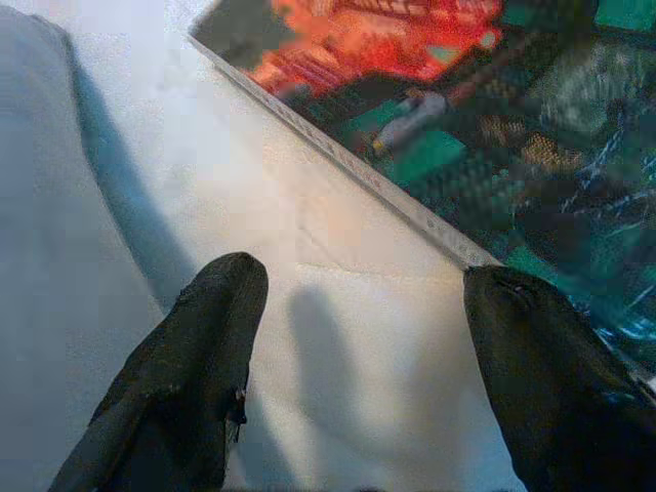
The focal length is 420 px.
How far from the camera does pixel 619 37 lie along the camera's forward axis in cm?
10.8

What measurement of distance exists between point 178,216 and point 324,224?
0.243 ft

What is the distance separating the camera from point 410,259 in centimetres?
13.1

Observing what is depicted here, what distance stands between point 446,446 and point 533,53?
0.361 feet

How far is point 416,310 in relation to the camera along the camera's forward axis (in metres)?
0.12

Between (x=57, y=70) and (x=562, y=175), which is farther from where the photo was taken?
(x=57, y=70)

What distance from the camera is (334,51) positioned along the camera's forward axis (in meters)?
0.15

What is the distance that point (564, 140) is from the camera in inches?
4.10

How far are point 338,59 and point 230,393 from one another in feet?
0.40

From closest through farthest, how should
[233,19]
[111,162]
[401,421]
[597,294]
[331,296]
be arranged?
[597,294], [401,421], [331,296], [233,19], [111,162]

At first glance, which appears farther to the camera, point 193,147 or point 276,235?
point 193,147

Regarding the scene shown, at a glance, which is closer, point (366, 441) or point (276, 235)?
point (366, 441)

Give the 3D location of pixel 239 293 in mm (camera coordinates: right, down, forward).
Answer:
(-18, 9, 81)

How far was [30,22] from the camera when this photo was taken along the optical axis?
25.0cm

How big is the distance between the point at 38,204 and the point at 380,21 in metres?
0.13

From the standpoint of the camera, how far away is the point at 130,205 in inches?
7.91

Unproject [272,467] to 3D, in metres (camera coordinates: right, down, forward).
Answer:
(-0.017, 0.063, 0.119)

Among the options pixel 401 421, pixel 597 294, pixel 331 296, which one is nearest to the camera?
pixel 597 294

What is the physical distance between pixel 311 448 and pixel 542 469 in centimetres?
6.7

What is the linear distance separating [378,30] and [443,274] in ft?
0.29

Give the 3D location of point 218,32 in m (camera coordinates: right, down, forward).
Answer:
(-0.050, -0.095, 0.181)

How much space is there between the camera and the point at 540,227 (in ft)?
0.33

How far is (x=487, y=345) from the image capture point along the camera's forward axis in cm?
8.7
